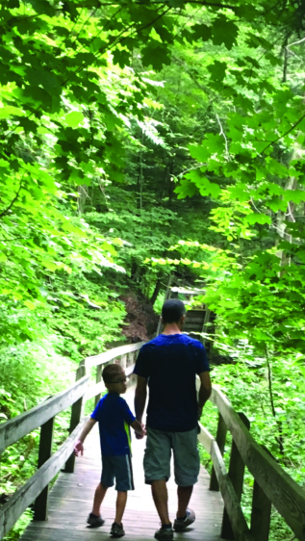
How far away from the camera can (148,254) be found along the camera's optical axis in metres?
18.5

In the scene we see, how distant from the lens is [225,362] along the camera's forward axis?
17.6m

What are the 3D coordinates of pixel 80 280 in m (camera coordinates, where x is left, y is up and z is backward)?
(1.77, -0.25, -14.30)

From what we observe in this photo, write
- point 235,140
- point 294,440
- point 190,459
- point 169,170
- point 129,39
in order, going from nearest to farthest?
point 129,39
point 235,140
point 190,459
point 294,440
point 169,170

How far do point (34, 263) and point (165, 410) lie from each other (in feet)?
5.60

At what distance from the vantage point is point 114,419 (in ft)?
16.2

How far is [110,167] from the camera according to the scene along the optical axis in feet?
12.5

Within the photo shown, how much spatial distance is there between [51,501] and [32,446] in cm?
266

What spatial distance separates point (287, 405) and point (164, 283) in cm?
1629

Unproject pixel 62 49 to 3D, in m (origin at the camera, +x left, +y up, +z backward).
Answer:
(0.55, 1.35, -3.52)

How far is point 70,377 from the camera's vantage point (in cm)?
1167

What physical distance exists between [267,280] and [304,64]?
10.4 m

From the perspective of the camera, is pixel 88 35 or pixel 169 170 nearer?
pixel 88 35

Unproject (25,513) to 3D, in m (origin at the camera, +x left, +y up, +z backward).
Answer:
(1.56, -2.98, -7.24)

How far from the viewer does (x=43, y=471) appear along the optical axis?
4.37 meters

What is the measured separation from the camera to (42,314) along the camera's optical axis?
26.4ft

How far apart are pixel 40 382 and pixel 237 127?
655 cm

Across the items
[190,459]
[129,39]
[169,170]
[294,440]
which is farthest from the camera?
[169,170]

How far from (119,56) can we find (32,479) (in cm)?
284

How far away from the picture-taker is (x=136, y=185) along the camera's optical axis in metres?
21.3

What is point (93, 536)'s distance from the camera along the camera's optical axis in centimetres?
476

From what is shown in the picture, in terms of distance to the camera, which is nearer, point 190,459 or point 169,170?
point 190,459

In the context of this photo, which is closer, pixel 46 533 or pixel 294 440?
pixel 46 533
